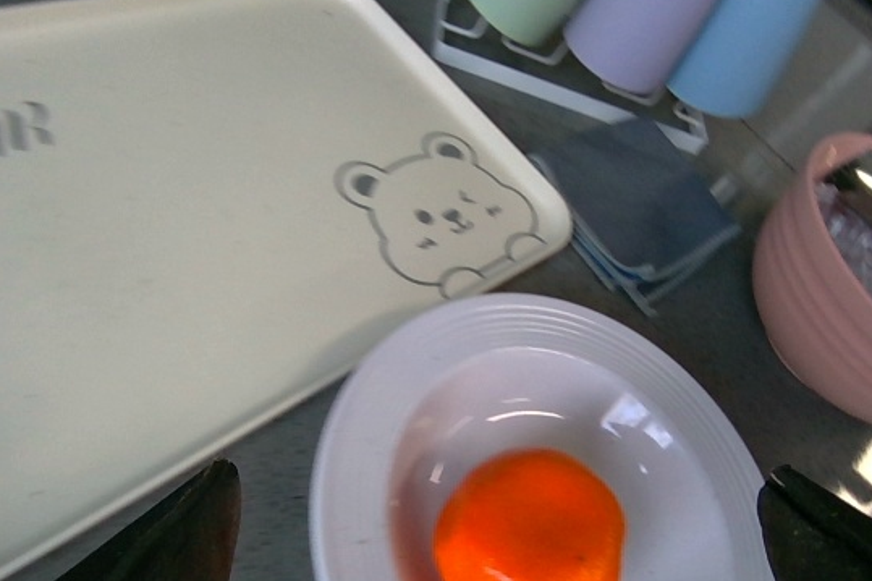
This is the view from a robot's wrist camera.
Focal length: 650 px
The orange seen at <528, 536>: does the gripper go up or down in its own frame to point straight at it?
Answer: Shift down.
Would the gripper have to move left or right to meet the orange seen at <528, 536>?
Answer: For the orange seen at <528, 536>, it's right.
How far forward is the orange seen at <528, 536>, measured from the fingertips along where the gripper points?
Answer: Approx. 3.5 in.
